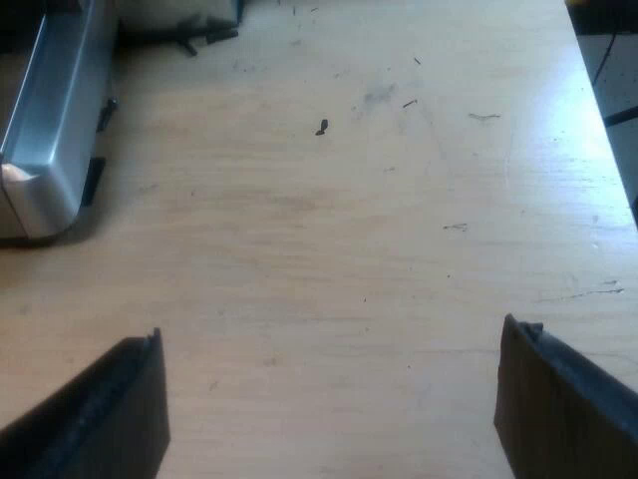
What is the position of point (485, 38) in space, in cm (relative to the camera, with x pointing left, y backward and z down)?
(-10.5, -40.6, -14.0)

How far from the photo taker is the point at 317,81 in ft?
1.317

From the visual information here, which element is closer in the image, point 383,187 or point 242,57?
point 383,187

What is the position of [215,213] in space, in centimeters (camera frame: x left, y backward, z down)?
(6.5, -35.3, -2.2)

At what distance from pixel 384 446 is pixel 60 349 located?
0.172m

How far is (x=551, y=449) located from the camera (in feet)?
0.301

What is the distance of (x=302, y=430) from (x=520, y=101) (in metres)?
0.235

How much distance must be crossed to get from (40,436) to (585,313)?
10.78 inches

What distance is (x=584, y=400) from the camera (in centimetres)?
8.3

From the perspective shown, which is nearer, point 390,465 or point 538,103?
point 390,465

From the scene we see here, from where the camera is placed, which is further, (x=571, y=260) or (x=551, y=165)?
(x=551, y=165)

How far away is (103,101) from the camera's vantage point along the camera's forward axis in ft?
1.228

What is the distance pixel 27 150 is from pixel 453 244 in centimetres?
22.4

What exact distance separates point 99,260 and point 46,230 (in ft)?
0.103

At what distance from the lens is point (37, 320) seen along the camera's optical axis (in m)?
0.327

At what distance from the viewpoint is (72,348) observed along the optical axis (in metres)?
0.316

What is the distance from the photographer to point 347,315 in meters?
0.309

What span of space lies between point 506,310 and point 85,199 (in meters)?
0.250

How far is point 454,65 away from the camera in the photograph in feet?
1.299

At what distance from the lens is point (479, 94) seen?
38.0 cm

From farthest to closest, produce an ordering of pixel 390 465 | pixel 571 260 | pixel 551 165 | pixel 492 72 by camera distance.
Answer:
pixel 492 72 > pixel 551 165 > pixel 571 260 > pixel 390 465

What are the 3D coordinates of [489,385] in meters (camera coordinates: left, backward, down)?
(-0.075, -0.282, 0.062)

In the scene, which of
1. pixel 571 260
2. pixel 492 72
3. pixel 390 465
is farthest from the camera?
pixel 492 72
